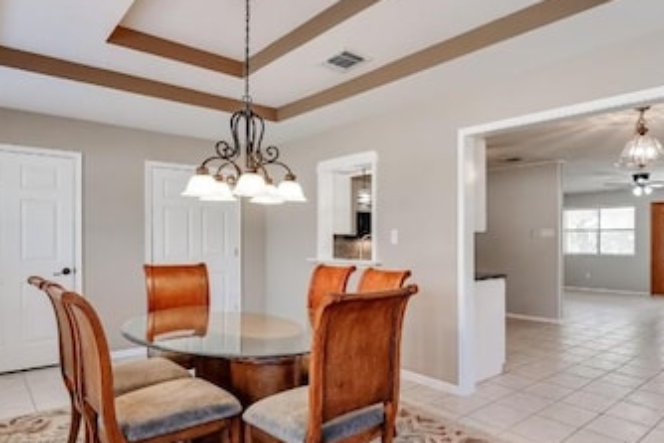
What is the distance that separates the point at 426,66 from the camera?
326 cm

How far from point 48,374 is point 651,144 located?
5.88 metres

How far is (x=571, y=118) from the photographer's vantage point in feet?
9.43

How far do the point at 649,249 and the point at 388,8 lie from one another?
8.93 meters

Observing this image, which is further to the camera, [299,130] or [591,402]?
[299,130]

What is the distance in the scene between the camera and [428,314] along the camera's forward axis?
12.5 feet

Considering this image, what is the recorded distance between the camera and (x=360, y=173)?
5.41m

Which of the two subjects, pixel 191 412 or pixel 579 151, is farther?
pixel 579 151

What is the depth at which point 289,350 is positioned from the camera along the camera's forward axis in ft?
7.03

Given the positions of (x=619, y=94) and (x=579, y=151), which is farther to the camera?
(x=579, y=151)

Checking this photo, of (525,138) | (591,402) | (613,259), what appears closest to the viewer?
(591,402)

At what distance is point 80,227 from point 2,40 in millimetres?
1958

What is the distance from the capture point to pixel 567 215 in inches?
404

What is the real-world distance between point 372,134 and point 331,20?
5.24 feet

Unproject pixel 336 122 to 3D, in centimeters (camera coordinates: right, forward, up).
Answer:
(11, 480, 96)

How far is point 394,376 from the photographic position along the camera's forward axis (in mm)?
2042

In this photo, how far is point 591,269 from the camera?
9.85m

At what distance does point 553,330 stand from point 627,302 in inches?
130

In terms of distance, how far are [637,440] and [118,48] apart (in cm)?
414

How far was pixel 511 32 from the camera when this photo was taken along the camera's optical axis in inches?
104

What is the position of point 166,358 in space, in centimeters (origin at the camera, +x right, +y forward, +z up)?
(-90, 300, -80)

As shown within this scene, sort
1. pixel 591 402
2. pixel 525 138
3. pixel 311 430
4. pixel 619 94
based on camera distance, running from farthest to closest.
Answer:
pixel 525 138 → pixel 591 402 → pixel 619 94 → pixel 311 430

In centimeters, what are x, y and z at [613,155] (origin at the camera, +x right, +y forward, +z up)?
(392, 599, 92)
